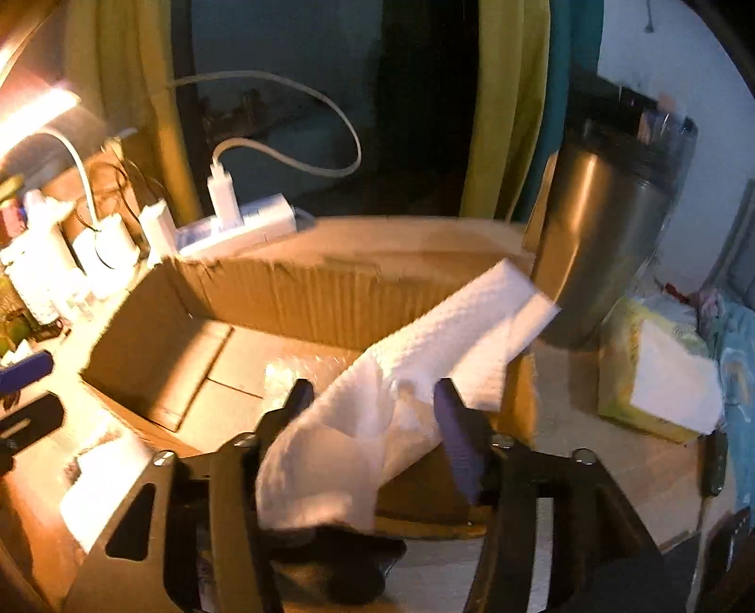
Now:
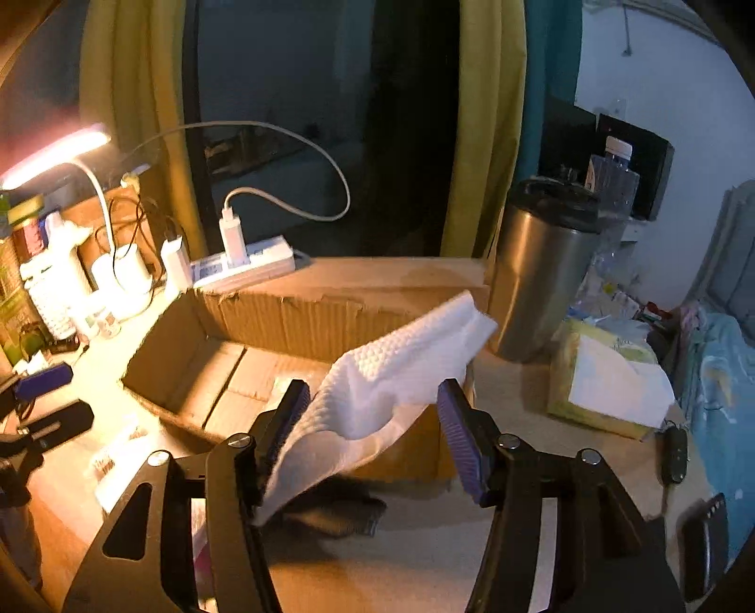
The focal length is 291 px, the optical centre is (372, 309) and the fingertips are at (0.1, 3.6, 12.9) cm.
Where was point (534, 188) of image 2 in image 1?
[593, 131]
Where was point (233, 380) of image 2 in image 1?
[216, 368]
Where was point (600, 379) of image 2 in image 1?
[662, 375]
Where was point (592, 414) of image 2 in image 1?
[647, 417]
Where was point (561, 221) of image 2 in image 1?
[634, 168]
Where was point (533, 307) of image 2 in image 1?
[592, 278]
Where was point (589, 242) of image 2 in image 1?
[661, 200]
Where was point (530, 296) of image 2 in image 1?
[589, 265]
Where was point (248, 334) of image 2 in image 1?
[234, 310]
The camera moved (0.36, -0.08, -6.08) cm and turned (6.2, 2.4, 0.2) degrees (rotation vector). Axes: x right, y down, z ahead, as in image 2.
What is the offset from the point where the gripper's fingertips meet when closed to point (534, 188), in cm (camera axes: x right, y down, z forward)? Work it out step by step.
Same point in image 1: (593, 131)
Lens distortion: too large to triangulate
Depth by eye ≈ 20.0 cm
Right of the camera ≈ 13.5 cm
Down from the camera ≈ -10.1 cm
From the fingertips = (right, down, depth) - fingertips = (13.5, -10.1, 20.0) - (0.1, 3.6, 12.9) = (13.4, -13.7, 7.1) cm
Would the fingertips close on that exact spot? no
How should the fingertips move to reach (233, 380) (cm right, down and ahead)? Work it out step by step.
Same point in image 1: (216, 368)
Lens distortion: significant, but it mostly cancels in the depth
Without the rotation = (216, 368) rotated by (-6.2, -2.4, -0.2) degrees = (195, 404)
Parallax in x = 195 - 233 = -38 px
Pixels from centre = 195 - 372 = -177 px
Depth = (focal length * move right - pixels from centre * move ahead) / parallax = (291 * 0.36 - (-177) * (-6.08)) / (-38) = (104.76 - 1076.16) / (-38) = -971.4 / (-38) = 25.6 cm
Right of the camera ≈ -13.5 cm
Down from the camera ≈ 7.0 cm
From the fingertips = (right, down, depth) - fingertips = (-13.5, 7.0, 25.6) - (0.1, 3.6, 12.9) = (-13.6, 3.4, 12.7) cm
Would the fingertips close on that exact spot? no
